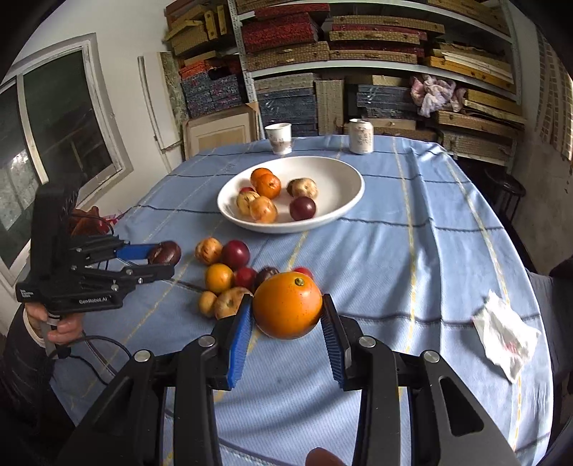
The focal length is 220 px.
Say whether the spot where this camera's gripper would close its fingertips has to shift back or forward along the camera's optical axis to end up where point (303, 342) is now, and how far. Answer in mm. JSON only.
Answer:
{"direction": "forward", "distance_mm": 70}

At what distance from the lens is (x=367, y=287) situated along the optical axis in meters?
0.236

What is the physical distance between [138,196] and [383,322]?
5.196 feet

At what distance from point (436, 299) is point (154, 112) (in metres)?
1.806

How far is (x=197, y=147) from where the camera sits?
1.456 metres

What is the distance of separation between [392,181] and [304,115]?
1140 millimetres

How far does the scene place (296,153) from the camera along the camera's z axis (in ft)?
1.921

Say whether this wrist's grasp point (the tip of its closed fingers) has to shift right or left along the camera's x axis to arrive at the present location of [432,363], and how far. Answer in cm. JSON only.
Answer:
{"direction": "right", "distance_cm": 4.9}

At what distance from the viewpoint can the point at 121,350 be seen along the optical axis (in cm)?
19.7

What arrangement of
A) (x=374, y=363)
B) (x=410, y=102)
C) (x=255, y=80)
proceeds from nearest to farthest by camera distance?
1. (x=374, y=363)
2. (x=410, y=102)
3. (x=255, y=80)

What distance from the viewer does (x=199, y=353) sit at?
2.62 inches

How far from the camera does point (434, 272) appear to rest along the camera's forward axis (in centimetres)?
22.1

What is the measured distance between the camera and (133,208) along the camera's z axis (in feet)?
1.653

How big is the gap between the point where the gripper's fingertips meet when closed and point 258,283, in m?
0.099

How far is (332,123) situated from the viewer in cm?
127.5

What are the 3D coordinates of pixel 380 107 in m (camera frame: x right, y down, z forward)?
(0.564, -0.835, 1.071)

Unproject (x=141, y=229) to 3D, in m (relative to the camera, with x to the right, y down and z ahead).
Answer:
(-0.326, -0.033, 0.414)

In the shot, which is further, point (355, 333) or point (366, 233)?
point (366, 233)

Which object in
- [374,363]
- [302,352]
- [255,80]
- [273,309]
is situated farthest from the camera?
[255,80]

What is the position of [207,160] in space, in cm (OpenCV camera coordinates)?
(-27.1, -28.1, 66.9)

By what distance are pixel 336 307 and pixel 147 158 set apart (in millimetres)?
1620

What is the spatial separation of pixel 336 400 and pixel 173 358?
0.144 meters

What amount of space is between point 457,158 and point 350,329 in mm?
1520

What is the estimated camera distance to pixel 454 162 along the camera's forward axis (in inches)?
16.35

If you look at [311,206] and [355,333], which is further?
[311,206]

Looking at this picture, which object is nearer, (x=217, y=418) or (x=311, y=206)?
(x=217, y=418)

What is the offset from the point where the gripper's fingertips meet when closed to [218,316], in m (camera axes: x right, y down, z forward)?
(-0.071, 0.036, 0.079)
